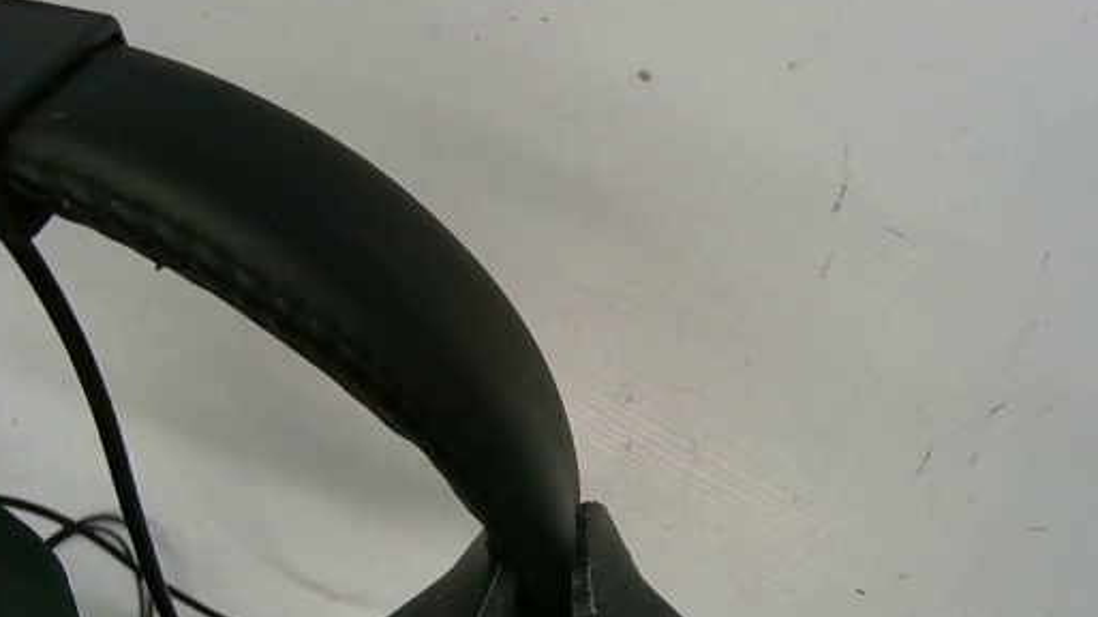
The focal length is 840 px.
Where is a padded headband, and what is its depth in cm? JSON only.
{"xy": [142, 148], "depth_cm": 8.2}
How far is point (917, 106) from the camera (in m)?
0.412
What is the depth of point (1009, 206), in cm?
41.0
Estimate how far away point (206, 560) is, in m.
0.380
